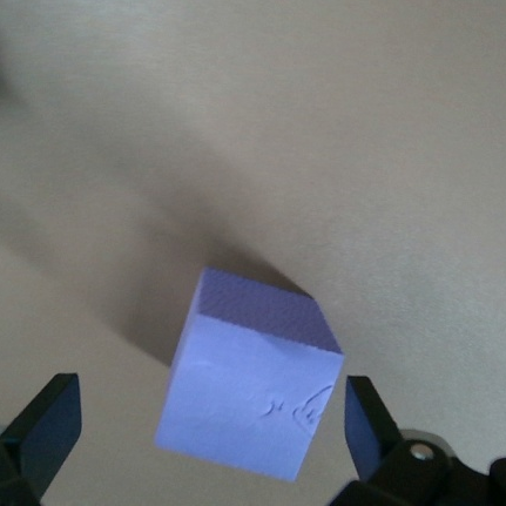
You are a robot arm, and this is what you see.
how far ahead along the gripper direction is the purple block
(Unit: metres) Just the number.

0.01

